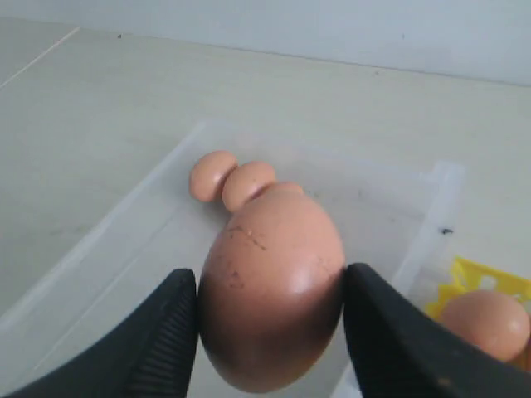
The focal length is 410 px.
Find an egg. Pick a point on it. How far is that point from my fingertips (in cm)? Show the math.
Where the fingertips would meet: at (269, 297), depth ≈ 12.0 cm
Egg: at (270, 300), depth ≈ 10.2 cm
Forward = object depth - fingertip depth = 10.2 - 12.0 = -1.8 cm
Right of the fingertips ≈ 0.0 cm
Down from the fingertips ≈ -0.4 cm
Distance = sqrt(forward^2 + right^2 + down^2) = sqrt((-1.8)^2 + 0.0^2 + (-0.4)^2) = 1.8 cm
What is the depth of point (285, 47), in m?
0.555
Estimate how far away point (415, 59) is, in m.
0.472
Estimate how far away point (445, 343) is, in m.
0.076
